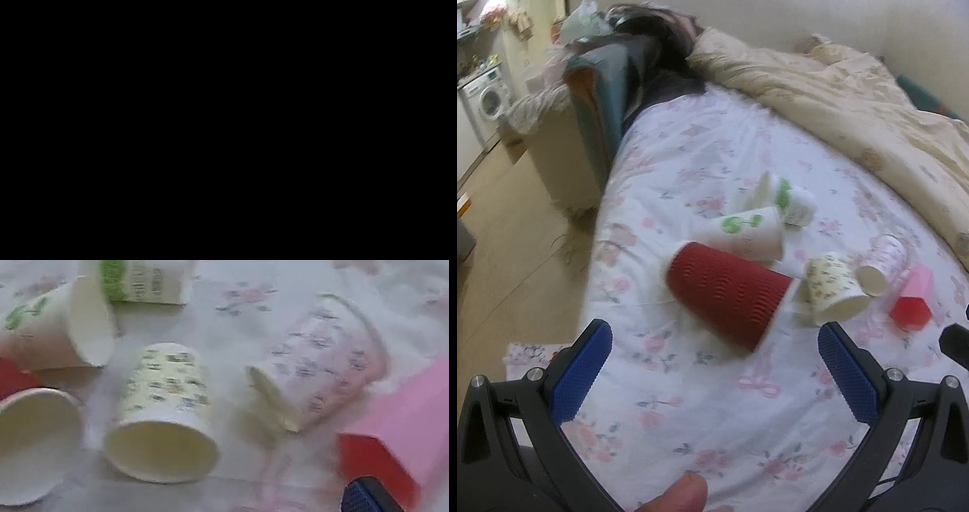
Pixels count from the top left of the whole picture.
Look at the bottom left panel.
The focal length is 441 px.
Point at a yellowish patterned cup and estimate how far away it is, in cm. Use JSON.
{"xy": [168, 410], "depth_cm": 24.1}
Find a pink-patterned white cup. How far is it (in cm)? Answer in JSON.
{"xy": [322, 367], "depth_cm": 24.3}
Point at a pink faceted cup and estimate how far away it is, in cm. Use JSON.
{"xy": [422, 424], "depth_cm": 20.3}
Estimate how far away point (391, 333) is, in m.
0.304
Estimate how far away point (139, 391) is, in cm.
25.8
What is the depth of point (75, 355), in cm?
30.9
